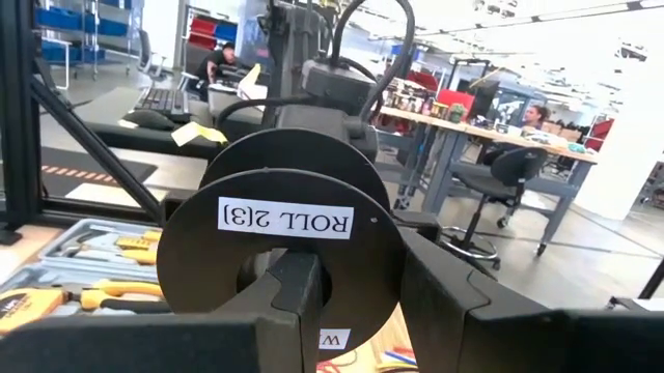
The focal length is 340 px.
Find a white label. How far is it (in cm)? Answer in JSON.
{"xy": [247, 216], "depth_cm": 8.5}
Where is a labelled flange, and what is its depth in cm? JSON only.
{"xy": [203, 252], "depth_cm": 8.8}
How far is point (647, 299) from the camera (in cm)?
243.5
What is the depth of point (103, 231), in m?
0.535
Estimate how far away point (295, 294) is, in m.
0.064
